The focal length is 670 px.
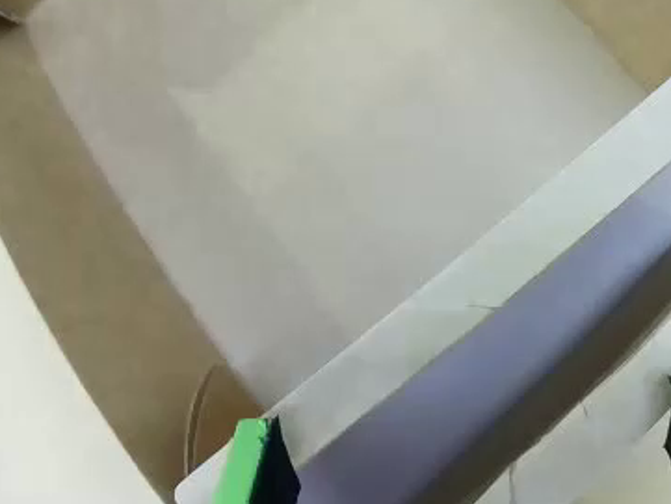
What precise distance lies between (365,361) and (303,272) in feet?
0.34

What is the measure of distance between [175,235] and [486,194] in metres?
0.12

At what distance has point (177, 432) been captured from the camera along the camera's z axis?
202mm

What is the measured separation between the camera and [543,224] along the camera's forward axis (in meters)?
0.14

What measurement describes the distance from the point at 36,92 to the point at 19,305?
4.85 inches

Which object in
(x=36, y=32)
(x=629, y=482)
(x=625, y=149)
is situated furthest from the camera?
(x=36, y=32)

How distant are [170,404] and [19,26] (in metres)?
0.20

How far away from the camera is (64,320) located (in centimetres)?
19.3

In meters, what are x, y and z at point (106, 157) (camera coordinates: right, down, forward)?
(-0.100, -0.040, 0.279)

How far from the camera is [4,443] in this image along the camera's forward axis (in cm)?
18.5

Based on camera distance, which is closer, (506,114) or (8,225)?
(8,225)

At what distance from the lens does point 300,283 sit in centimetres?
25.3

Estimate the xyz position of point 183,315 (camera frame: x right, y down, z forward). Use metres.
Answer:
(-0.059, 0.024, 0.257)

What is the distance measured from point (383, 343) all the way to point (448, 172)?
10.5 cm

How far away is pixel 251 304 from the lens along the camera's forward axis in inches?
10.18

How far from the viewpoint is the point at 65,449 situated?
0.598ft

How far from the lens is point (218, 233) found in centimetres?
26.3

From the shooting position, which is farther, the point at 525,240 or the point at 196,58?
the point at 196,58

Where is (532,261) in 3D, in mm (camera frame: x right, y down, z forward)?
(44, 2, 146)

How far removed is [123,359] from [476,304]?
11.6 centimetres

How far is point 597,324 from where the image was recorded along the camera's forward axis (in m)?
0.22

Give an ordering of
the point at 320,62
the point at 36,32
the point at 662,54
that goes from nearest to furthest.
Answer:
the point at 662,54, the point at 320,62, the point at 36,32

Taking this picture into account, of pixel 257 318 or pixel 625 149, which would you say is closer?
pixel 625 149
